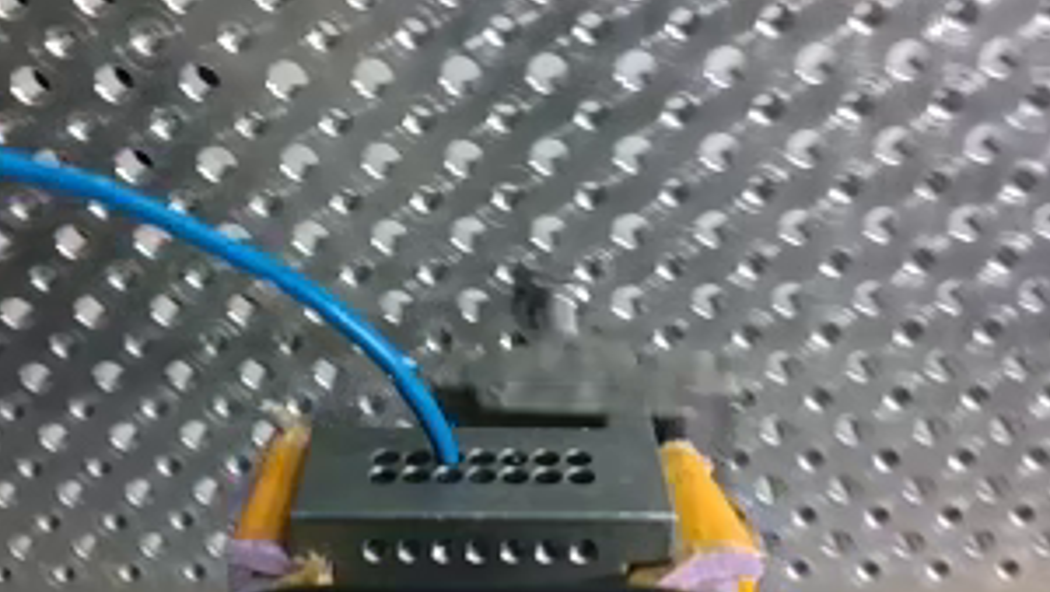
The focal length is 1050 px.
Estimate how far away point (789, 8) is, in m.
0.23
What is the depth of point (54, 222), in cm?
26.6
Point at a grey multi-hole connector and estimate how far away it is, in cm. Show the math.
Position in the image: (551, 509)
Edge pixels: (295, 507), (666, 503)
Span in the image = sqrt((666 - 295)^2 + (507 - 503)^2) = 371 px
Actual span ≈ 4.0 cm
Distance from the camera = focal length * actual span / span in the image = 1050 * 4.0 / 371 = 11.3 cm
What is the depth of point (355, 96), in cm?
24.6
